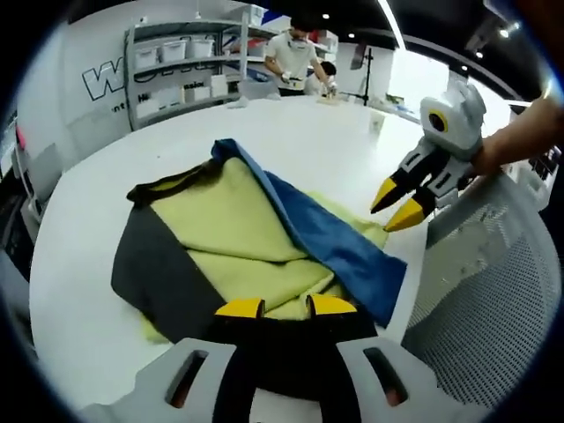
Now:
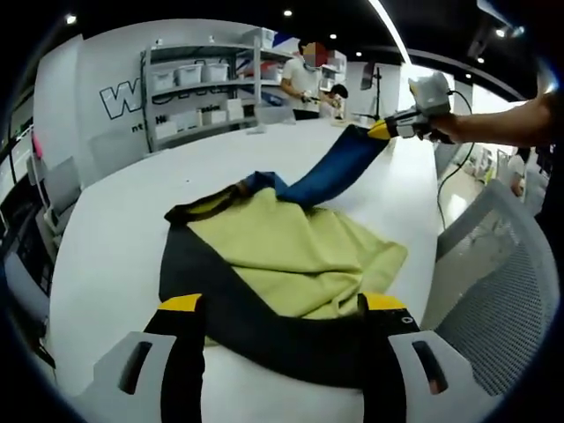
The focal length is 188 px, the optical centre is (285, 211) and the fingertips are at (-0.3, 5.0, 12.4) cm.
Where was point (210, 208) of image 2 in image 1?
[173, 185]
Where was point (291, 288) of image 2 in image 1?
[252, 278]
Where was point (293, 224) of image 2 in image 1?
[260, 203]
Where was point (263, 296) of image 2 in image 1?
[218, 287]
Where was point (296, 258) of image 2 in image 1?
[260, 243]
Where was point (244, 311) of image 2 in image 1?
[196, 304]
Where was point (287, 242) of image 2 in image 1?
[251, 225]
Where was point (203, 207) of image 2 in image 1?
[166, 184]
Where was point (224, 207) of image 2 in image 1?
[188, 184]
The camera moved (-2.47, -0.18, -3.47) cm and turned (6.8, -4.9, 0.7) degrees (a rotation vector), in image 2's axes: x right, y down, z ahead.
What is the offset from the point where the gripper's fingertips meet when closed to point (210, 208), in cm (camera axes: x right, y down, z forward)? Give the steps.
Same point in image 1: (173, 185)
Lens distortion: too large to triangulate
Depth ≈ 33.9 cm
Right of the camera ≈ -14.4 cm
Down from the camera ≈ -0.5 cm
From the fingertips = (right, down, depth) - fingertips = (-14.4, -0.5, 33.9) - (-0.3, 5.0, 12.4) = (-14.1, -5.5, 21.5) cm
Between the fingers? no
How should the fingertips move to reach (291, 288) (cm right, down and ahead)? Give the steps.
Same point in image 1: (252, 278)
Lens distortion: too large to triangulate
Depth ≈ 20.1 cm
Right of the camera ≈ 0.7 cm
Down from the camera ≈ 8.8 cm
From the fingertips = (right, down, depth) - fingertips = (0.7, 8.8, 20.1) - (-0.3, 5.0, 12.4) = (1.0, 3.8, 7.7) cm
Between the fingers? no
